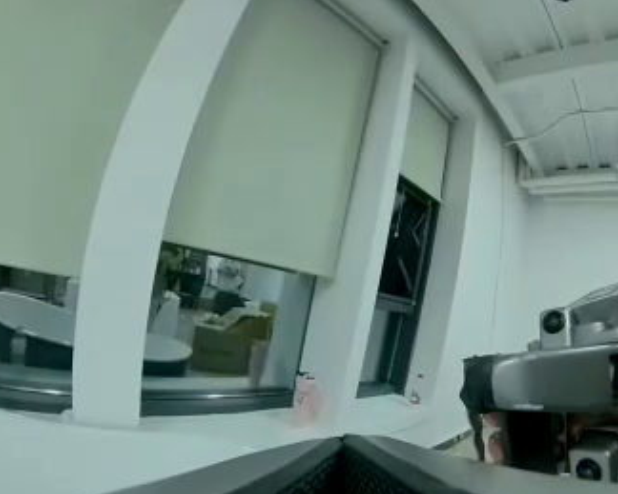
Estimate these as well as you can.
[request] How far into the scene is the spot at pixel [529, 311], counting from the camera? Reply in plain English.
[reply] Looks like 2.34 metres.
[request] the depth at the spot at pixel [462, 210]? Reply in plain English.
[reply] The spot at pixel [462, 210] sits about 1.78 metres away.
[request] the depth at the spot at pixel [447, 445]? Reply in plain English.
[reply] About 1.70 metres from the camera.
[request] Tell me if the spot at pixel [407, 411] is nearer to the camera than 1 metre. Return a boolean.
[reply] false
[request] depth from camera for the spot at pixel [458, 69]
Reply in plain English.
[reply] About 1.69 metres.
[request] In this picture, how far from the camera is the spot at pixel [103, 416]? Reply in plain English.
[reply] The depth is 0.69 metres.
